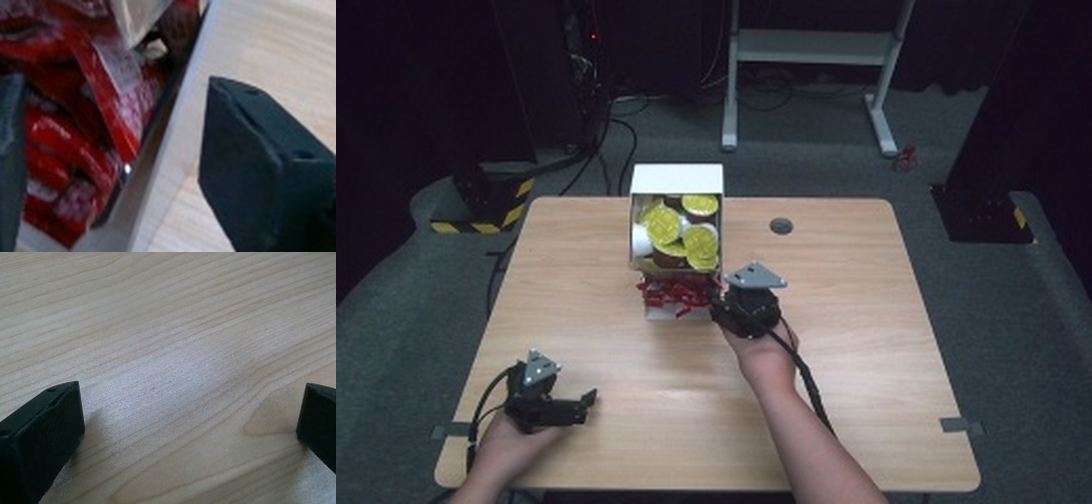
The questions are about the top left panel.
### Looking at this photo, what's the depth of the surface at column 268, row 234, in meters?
0.083 m

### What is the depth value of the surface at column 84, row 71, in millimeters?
111 mm

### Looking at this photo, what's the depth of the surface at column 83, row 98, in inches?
5.1 in

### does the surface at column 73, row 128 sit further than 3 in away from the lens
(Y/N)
Y

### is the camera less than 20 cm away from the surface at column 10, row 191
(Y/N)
Y

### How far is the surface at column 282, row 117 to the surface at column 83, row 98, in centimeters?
5.7 cm

